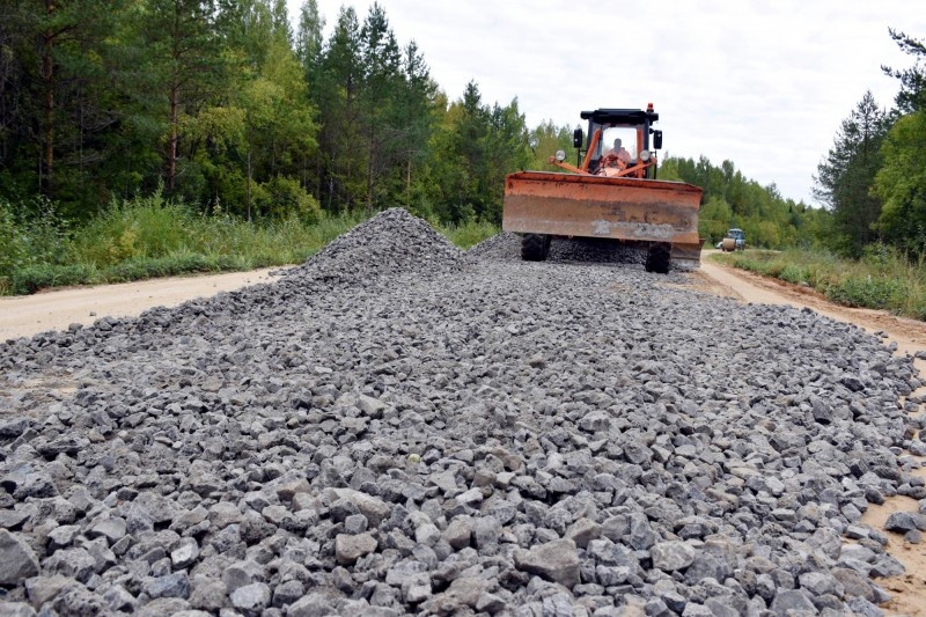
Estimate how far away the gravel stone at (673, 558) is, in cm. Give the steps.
Edge pixels: (651, 556), (694, 556)
Real size ≈ 14.0 cm
Size in the image = 694 - 651 = 43 px
Focal length ≈ 660 px
Distance from the camera = focal length * real size / size in the image = 660 * 14.0 / 43 = 214.9 cm
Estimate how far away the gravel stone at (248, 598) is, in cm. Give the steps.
Edge pixels: (229, 596), (270, 596)
Real size ≈ 11.1 cm
Size in the image = 270 - 229 = 41 px
Distance from the camera = focal length * real size / size in the image = 660 * 11.1 / 41 = 178.7 cm
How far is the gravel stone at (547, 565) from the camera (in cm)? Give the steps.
Edge pixels: (513, 554), (580, 578)
Real size ≈ 21.3 cm
Size in the image = sqrt((580 - 513)^2 + (578 - 554)^2) = 71 px
Distance from the camera = focal length * real size / size in the image = 660 * 21.3 / 71 = 198.0 cm
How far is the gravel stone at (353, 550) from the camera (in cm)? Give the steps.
Edge pixels: (334, 545), (377, 545)
Real size ≈ 13.2 cm
Size in the image = 377 - 334 = 43 px
Distance from the camera = focal length * real size / size in the image = 660 * 13.2 / 43 = 202.6 cm
